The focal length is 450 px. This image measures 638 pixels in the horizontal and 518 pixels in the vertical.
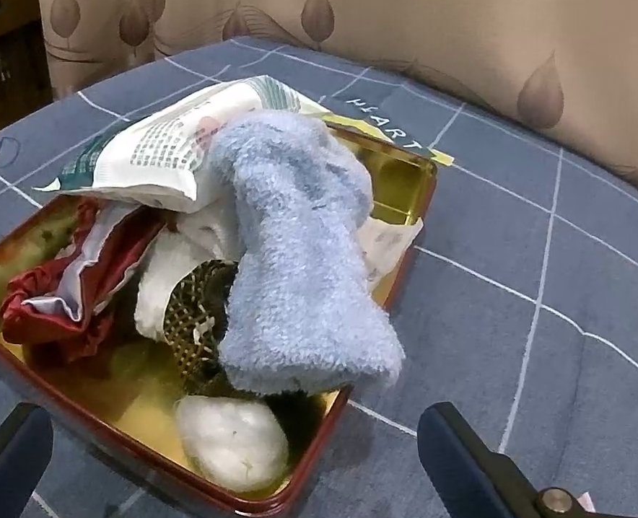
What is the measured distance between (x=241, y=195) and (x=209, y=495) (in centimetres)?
9.8

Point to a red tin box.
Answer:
(123, 457)

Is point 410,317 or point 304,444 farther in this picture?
point 410,317

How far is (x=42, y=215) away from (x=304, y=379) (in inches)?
6.44

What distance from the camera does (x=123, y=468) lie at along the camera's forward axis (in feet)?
0.514

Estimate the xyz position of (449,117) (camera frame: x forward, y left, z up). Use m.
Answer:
(0.449, -0.144, 0.151)

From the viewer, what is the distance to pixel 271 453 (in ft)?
0.482

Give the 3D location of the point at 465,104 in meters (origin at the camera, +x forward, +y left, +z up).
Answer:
(0.482, -0.177, 0.179)

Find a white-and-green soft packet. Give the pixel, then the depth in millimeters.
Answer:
[159, 143], 160 millimeters

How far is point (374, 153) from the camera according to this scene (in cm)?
29.1

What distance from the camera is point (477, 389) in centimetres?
21.0

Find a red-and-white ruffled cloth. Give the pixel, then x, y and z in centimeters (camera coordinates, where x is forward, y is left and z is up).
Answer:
(87, 288), at (16.2, 9.3, -1.1)

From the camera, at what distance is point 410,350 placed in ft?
0.739

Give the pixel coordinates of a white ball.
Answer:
[232,439]

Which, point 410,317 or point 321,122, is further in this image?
point 410,317

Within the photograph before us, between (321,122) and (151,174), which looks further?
(321,122)

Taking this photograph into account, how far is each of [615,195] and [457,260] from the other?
26.4cm

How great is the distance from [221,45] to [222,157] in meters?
0.465

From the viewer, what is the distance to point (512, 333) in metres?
0.242

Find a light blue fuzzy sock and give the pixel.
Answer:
(304, 266)

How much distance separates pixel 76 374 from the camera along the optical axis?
0.184 meters

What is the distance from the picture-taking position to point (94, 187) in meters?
0.159
